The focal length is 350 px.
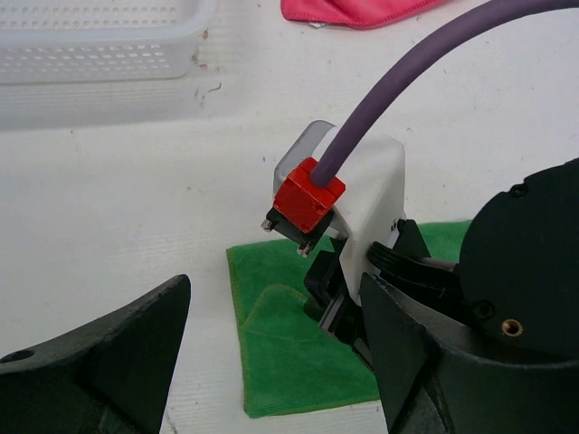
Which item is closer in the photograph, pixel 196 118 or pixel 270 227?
pixel 270 227

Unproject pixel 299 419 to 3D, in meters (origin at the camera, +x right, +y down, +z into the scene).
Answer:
(0.004, 0.172, 0.302)

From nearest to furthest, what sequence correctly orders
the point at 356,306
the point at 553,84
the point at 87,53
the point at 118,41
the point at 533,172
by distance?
the point at 356,306, the point at 118,41, the point at 87,53, the point at 533,172, the point at 553,84

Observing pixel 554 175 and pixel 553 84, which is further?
pixel 553 84

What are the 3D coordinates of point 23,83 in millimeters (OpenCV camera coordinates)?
(-259, -130, 331)

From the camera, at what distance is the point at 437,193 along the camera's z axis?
1.192 ft

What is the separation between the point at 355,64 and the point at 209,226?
236 millimetres

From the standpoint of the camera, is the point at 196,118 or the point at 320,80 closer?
the point at 196,118

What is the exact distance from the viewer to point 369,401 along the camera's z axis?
1.020ft

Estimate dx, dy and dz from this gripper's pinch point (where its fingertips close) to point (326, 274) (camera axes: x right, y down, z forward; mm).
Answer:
(24, 3, 29)

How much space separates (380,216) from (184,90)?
0.28 metres

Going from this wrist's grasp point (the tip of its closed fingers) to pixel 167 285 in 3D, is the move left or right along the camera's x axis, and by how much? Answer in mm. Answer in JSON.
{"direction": "left", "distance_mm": 38}

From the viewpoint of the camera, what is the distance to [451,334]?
0.08m

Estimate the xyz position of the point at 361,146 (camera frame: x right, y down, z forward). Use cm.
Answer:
(2.9, -3.2, 15.3)

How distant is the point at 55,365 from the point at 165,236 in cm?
27.0

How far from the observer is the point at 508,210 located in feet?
0.32

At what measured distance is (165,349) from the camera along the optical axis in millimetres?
116

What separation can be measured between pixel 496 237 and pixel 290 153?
0.285 feet

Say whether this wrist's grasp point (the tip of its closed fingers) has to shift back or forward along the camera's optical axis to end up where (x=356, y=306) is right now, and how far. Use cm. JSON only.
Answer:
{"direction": "forward", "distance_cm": 2.2}

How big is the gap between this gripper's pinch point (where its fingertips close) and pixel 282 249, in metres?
0.18

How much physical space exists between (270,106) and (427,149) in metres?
0.17

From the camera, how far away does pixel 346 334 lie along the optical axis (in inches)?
6.58

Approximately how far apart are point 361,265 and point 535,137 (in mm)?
355

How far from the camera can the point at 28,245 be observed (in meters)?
0.31

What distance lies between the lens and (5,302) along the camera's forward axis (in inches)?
11.59

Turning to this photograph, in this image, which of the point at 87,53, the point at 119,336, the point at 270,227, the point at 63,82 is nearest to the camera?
the point at 119,336

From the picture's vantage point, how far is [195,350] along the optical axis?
30.4 centimetres
